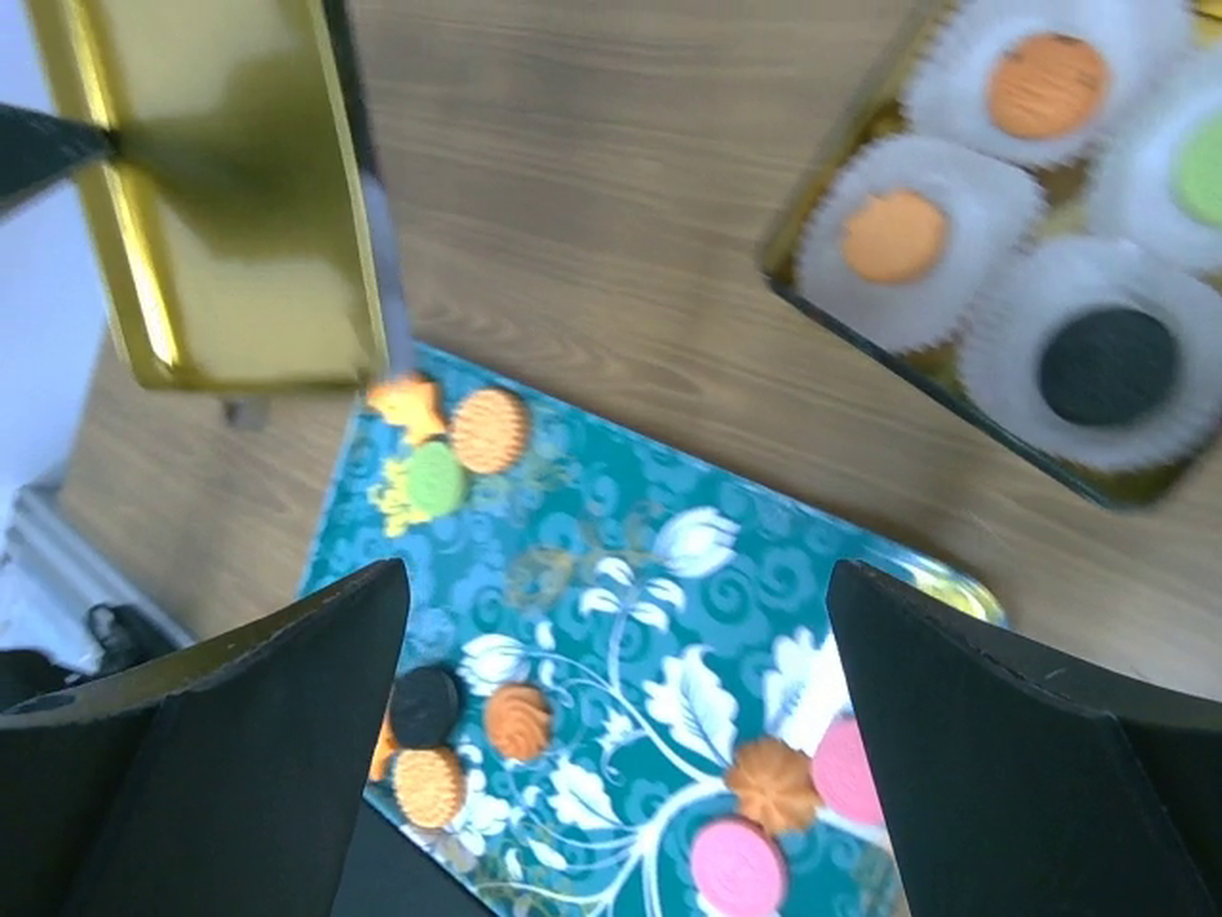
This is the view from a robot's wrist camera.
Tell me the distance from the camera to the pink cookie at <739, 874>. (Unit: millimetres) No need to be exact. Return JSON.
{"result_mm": 339}
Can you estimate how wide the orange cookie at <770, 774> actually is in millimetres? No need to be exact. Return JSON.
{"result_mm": 34}
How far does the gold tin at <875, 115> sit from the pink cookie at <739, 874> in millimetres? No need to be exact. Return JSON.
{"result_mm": 334}
